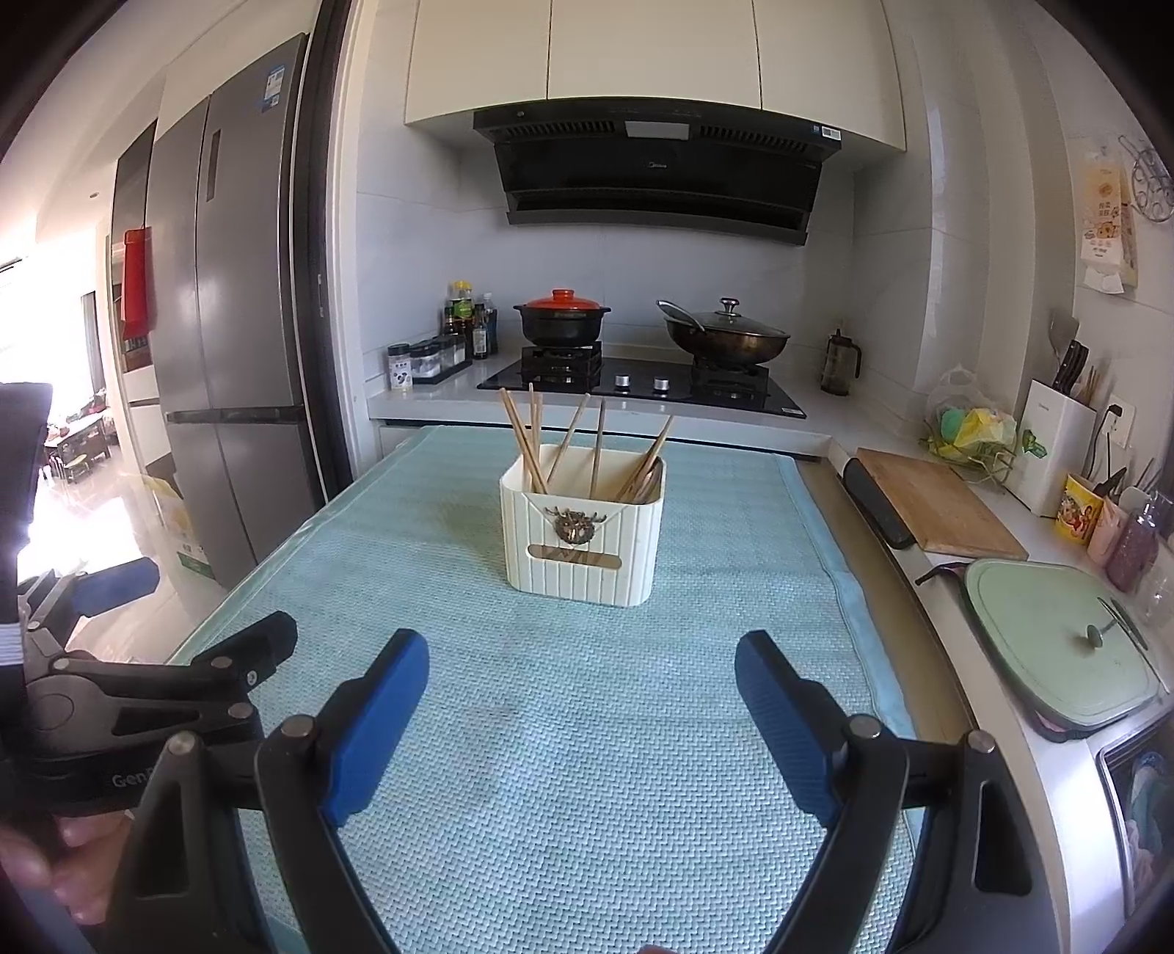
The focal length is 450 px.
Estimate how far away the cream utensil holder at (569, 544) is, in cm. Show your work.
True span ≈ 15.3 cm
Edge pixels: (502, 514), (658, 532)
Span in pixels = √((658 − 502)² + (532 − 514)²) = 157 px
Distance = focal length × true span ÷ span in pixels = 450 × 15.3 ÷ 157 = 43.9 cm
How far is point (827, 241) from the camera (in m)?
1.041
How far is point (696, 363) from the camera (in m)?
1.045
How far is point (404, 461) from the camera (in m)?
0.773
